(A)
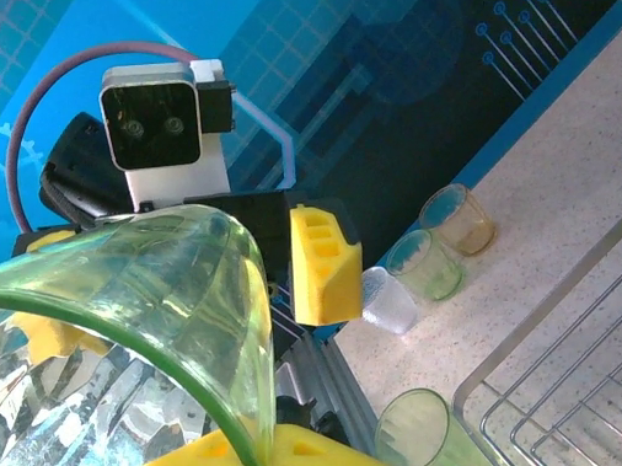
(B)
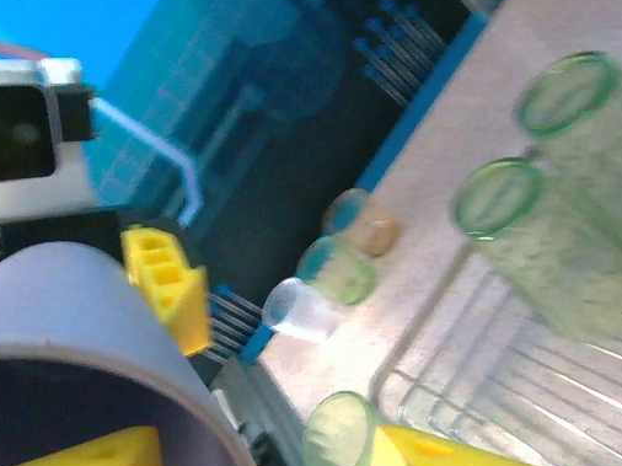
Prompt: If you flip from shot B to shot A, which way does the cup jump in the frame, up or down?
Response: up

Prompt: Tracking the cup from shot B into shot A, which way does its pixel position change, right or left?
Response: right

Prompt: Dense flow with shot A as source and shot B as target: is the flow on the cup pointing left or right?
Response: left

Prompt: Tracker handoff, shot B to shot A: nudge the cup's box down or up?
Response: up

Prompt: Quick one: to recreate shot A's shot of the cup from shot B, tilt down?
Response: yes

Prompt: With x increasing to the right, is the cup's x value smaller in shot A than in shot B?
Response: no

